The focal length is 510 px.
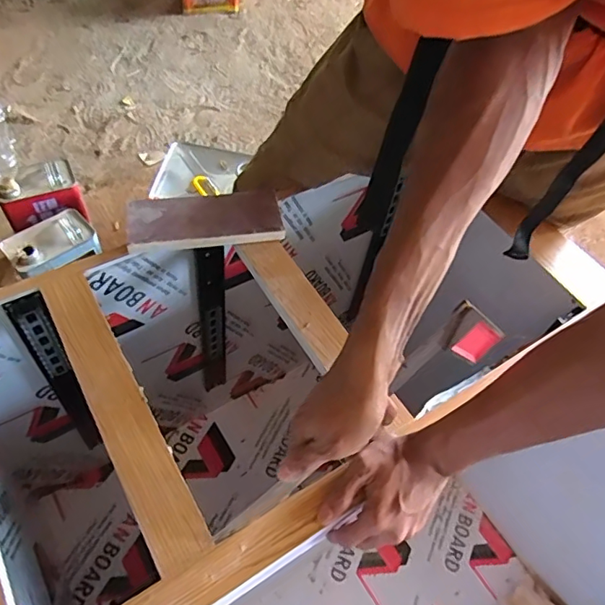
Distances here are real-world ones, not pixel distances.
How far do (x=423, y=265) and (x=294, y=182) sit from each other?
392mm

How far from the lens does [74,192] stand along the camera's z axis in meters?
1.206

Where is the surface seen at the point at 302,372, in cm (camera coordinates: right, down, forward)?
(0.1, 16.6, 121.3)

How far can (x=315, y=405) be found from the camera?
382 millimetres

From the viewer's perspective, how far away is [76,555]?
956mm

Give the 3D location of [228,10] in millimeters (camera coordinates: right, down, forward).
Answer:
(-330, -1302, 2287)

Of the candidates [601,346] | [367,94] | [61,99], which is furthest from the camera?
[61,99]

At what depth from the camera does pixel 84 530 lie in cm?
98.5

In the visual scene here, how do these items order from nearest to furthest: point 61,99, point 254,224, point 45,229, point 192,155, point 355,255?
point 254,224, point 355,255, point 45,229, point 192,155, point 61,99

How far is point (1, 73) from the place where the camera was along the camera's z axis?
1.953 metres

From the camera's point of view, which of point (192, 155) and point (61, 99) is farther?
point (61, 99)

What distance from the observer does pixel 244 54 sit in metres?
2.097

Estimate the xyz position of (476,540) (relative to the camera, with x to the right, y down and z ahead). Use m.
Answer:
(0.357, 0.490, 1.056)

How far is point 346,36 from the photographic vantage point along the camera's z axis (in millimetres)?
599

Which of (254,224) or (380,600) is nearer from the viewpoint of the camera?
(254,224)

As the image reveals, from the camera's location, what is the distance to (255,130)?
71.36 inches

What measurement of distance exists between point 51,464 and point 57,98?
1465mm

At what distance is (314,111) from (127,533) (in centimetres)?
85.1

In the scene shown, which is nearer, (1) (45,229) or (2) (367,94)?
(2) (367,94)

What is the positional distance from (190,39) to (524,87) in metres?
2.118

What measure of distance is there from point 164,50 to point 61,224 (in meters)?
1.322

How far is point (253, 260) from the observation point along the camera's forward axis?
655 millimetres

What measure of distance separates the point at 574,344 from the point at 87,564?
957 mm
